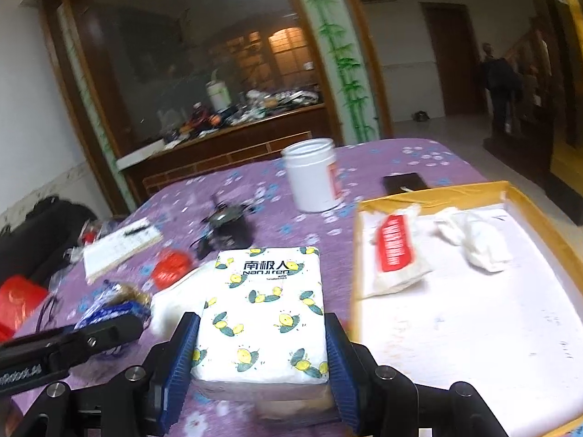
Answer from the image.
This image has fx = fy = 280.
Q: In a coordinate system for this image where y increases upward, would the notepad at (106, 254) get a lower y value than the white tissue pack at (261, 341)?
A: No
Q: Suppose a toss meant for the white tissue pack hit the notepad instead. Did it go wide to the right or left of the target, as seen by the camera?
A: Left
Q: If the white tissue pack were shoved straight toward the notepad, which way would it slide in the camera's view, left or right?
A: Left
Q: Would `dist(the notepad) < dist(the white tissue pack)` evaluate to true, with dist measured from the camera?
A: No
